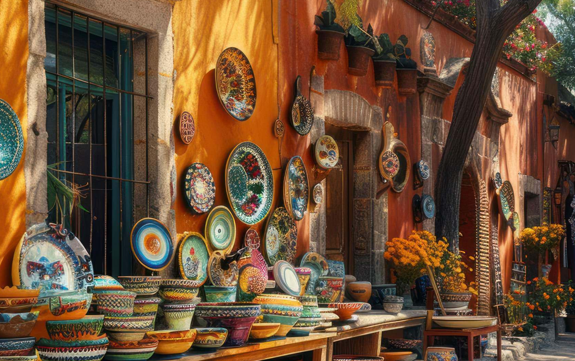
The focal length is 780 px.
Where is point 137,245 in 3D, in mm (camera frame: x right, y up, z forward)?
(-925, -406, 4881)

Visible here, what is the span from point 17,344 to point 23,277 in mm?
749

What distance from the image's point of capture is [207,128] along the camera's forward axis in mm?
5598

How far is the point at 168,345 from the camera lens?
14.1 ft

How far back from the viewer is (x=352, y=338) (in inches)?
274

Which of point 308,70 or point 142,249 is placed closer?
point 142,249

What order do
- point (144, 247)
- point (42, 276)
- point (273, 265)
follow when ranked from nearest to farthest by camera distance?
point (42, 276) → point (144, 247) → point (273, 265)

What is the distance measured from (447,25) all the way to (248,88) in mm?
4919

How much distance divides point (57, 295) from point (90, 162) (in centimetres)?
133

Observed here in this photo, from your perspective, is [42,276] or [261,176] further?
[261,176]

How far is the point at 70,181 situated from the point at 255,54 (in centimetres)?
203

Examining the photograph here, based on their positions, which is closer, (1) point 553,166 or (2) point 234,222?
(2) point 234,222

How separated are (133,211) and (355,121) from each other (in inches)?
122

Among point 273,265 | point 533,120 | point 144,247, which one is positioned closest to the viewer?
point 144,247

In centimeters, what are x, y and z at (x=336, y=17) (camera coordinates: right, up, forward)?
(45, 149, 718)

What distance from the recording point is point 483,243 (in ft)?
35.1

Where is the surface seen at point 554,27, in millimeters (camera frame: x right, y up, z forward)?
(6234, 3583, 17995)

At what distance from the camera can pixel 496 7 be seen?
26.5 feet

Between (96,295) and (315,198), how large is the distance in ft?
10.0

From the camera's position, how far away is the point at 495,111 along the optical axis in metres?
11.1

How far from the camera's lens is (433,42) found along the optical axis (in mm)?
9643

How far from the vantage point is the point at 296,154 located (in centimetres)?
659

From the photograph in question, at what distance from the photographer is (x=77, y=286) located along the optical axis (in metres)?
4.36
